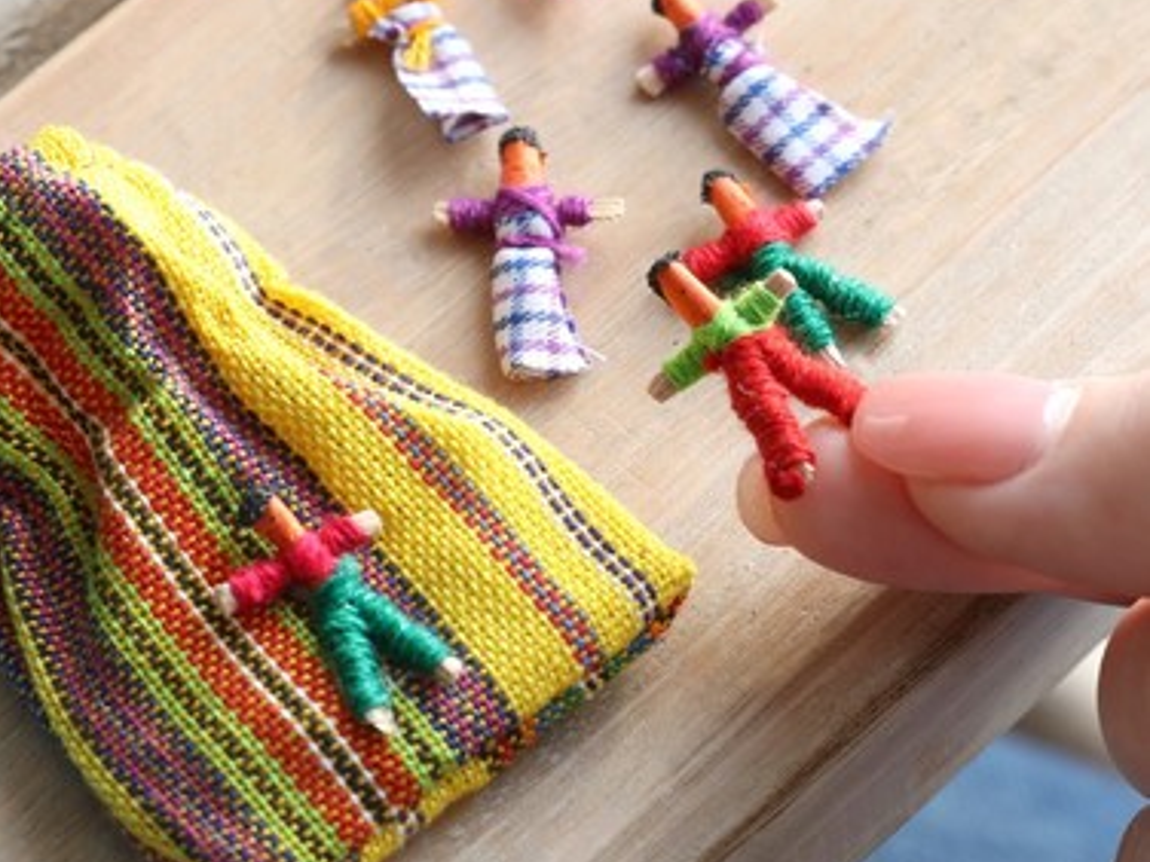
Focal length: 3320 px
**Question:** What's the minimum gripper opening that fits around the red worry doll at column 753, row 368? A rough figure will do.
**Answer:** 1 cm.

